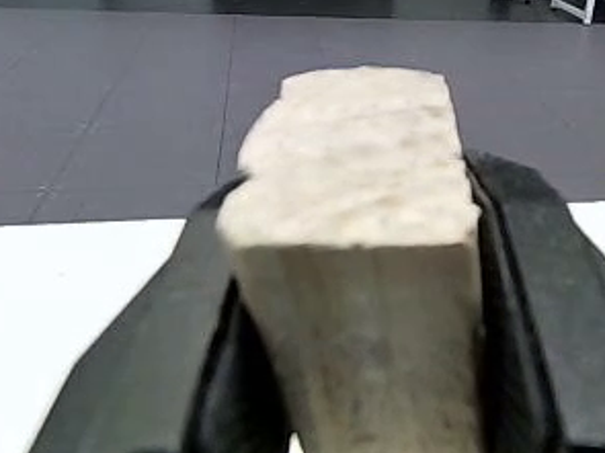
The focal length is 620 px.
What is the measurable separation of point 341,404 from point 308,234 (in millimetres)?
23

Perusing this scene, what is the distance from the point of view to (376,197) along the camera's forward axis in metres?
0.07

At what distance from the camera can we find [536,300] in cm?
5.9

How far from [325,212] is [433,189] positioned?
0.01m

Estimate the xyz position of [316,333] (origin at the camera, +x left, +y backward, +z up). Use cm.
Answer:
(-0.2, -6.7, -1.1)

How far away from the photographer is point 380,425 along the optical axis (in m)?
0.07

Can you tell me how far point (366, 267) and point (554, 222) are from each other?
0.89 inches

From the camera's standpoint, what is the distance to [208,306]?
6.6cm

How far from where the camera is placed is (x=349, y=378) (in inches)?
2.76

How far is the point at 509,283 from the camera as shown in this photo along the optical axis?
0.06 metres

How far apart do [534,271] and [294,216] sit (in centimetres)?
2.5

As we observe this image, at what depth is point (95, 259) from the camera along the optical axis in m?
0.42

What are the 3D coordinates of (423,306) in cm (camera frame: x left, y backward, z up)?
(-1.2, -6.3, -0.8)

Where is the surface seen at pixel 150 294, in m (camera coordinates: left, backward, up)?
(0.015, -0.070, -0.007)

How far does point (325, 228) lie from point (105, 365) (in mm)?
24

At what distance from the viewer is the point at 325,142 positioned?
0.240ft

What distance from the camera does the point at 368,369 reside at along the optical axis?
0.226 feet
